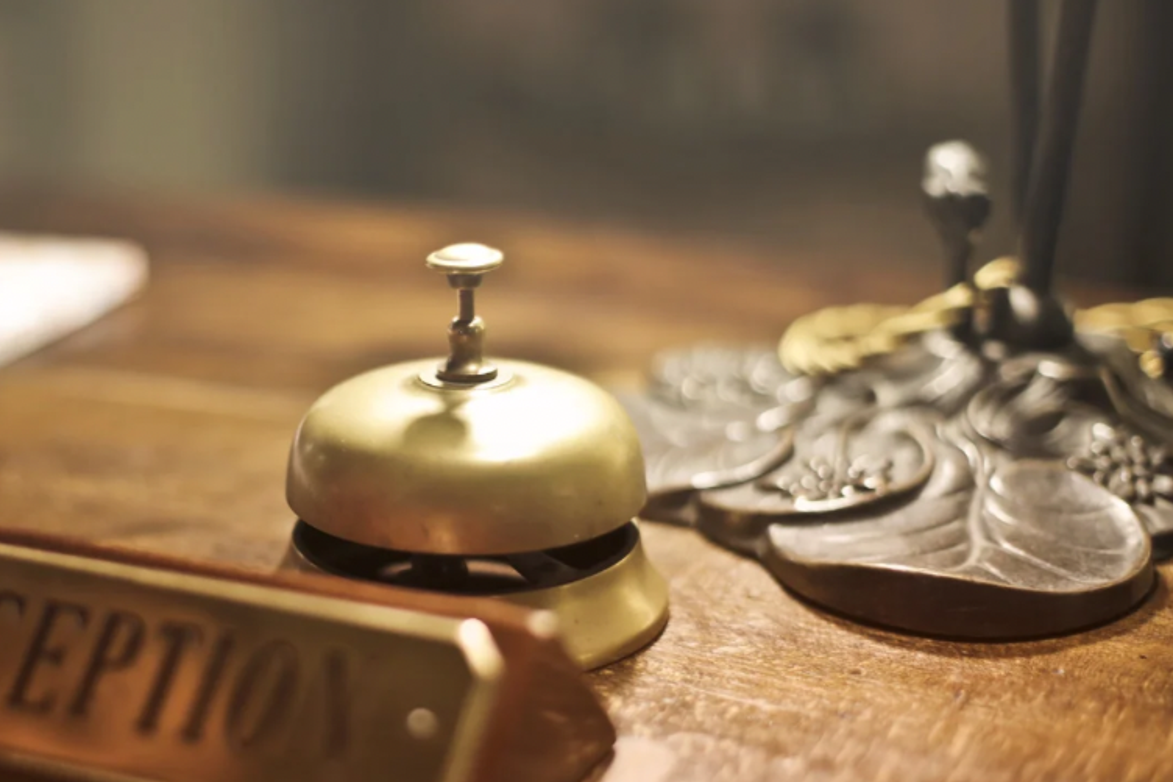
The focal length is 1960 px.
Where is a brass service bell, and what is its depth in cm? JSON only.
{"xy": [481, 486], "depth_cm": 40.0}
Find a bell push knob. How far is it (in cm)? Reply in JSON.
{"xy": [467, 317], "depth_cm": 42.2}
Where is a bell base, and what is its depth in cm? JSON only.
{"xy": [576, 601], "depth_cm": 42.0}
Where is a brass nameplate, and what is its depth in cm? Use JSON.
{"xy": [131, 676], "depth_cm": 37.2}
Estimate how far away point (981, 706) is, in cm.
41.0
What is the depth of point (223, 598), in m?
0.372
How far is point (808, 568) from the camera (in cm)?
45.5
